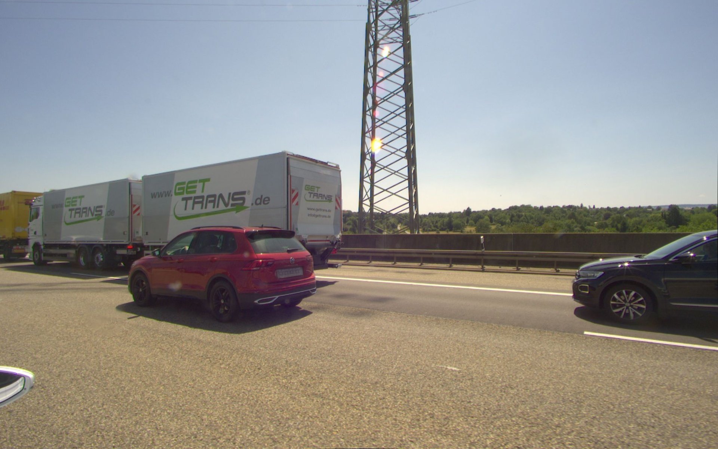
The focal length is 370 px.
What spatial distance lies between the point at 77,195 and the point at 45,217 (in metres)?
3.57

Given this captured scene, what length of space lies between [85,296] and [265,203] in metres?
4.89

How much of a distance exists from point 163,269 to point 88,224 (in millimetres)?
12177

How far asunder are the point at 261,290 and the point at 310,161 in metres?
5.78

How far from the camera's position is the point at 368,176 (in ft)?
143

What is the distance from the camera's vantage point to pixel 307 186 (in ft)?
35.3

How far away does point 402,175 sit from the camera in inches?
1676

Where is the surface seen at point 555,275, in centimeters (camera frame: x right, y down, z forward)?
(689, 148, 1289)

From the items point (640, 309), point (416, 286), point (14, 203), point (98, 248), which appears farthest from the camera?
point (14, 203)

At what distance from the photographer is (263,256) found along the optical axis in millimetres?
6216

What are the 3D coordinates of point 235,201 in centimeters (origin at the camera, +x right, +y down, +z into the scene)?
(-379, -88, 1120)

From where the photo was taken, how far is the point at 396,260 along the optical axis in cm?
1807

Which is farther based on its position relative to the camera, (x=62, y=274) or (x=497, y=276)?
(x=62, y=274)

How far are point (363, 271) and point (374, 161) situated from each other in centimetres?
3545

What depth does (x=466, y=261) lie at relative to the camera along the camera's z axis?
16248mm

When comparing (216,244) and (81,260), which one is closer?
(216,244)

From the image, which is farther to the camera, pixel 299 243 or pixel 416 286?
pixel 416 286

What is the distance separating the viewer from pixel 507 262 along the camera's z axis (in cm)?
1537

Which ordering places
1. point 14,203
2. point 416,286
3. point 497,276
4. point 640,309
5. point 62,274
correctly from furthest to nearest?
point 14,203 → point 62,274 → point 497,276 → point 416,286 → point 640,309

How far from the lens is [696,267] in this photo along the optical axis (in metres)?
5.59

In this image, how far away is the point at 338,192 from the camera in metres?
11.8

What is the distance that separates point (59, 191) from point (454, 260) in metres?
19.1

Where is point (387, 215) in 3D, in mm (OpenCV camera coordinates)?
(3230, -1787, 42947)
